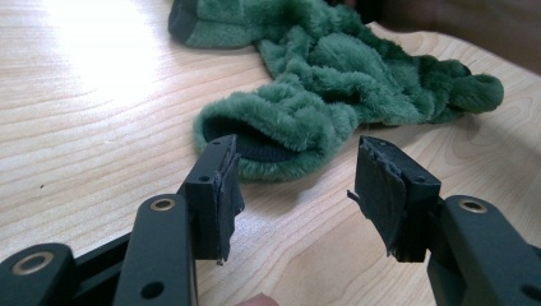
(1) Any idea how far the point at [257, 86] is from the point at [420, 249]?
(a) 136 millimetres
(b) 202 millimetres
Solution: a
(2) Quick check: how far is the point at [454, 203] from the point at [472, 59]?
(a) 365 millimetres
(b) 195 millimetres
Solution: a
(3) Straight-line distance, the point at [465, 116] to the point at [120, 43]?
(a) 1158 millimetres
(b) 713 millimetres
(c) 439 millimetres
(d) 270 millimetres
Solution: d
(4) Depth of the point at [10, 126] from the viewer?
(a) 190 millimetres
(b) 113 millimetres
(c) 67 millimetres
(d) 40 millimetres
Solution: b
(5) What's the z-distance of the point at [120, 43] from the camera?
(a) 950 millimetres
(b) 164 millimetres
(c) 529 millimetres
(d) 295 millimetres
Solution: b
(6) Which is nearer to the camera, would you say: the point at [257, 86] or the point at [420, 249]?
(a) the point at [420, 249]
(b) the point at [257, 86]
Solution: a
